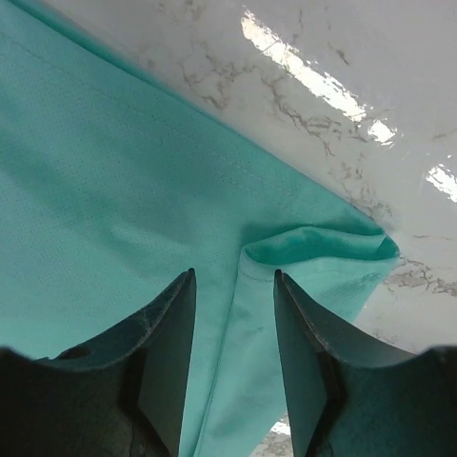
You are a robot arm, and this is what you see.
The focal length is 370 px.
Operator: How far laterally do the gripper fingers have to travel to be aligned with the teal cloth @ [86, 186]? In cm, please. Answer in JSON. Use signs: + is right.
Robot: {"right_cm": -5.9}
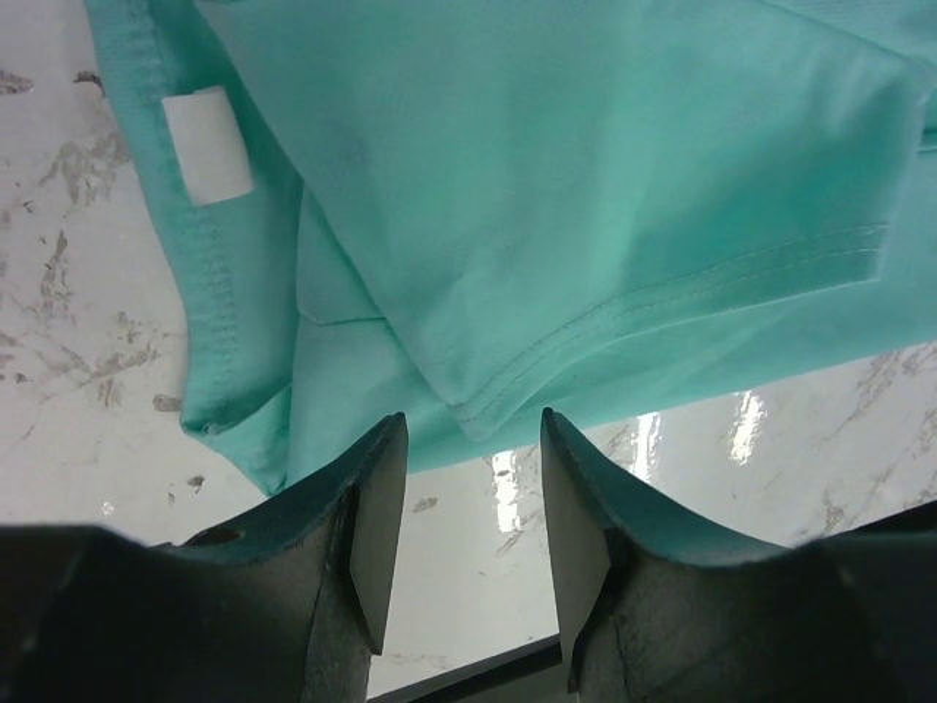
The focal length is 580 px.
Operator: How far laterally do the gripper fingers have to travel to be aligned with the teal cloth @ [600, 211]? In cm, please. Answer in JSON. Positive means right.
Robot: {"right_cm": 3.9}
